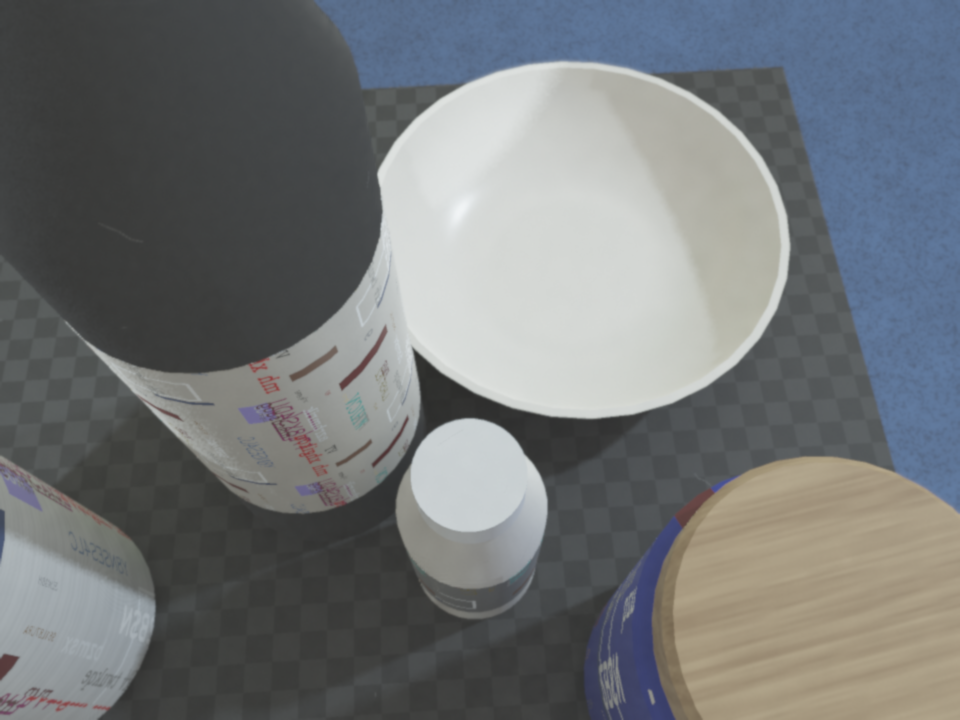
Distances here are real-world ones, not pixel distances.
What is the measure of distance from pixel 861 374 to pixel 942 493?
1.014 metres

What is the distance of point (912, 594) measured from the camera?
0.172 meters

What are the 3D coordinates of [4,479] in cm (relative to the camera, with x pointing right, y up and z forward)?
(-12.1, -3.0, 21.5)

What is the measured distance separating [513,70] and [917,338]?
1156mm

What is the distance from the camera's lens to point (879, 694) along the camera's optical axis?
0.164m

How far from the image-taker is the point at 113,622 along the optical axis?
262mm

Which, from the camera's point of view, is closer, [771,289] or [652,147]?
[771,289]

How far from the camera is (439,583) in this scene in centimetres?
24.8

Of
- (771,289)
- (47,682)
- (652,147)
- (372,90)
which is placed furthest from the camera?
(372,90)

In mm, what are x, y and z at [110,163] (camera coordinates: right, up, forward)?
(-55, 29, 127)

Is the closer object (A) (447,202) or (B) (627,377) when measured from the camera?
(B) (627,377)

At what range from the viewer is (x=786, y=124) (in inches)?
15.33

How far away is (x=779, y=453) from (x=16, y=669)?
0.259 metres

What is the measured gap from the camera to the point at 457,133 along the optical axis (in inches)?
14.09

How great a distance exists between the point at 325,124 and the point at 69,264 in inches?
1.91

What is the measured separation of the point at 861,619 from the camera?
0.557 ft

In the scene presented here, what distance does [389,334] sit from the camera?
0.711 ft
